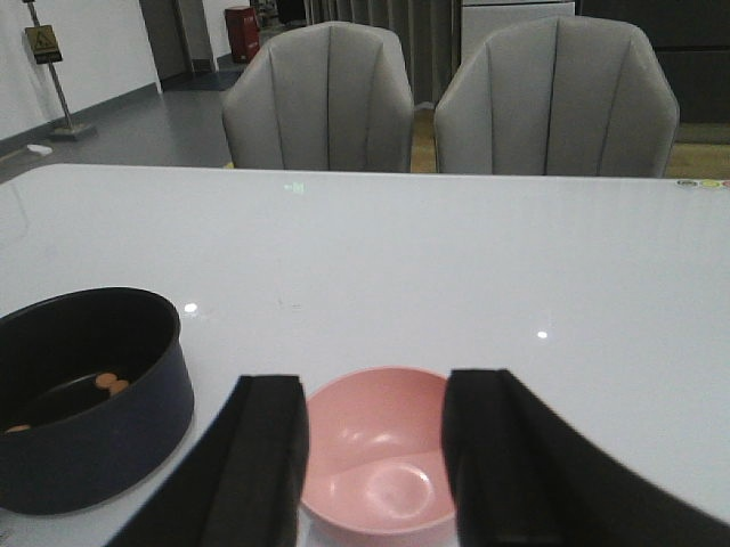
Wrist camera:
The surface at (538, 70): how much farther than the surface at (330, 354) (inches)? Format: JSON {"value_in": 27.0}
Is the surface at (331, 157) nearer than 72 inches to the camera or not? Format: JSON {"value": true}
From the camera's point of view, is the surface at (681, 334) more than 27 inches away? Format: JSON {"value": false}
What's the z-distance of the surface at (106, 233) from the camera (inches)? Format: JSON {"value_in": 31.5}
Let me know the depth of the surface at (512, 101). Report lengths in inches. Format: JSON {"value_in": 48.0}
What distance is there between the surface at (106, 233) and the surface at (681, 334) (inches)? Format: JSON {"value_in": 28.3}
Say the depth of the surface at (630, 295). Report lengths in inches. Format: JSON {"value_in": 22.4}
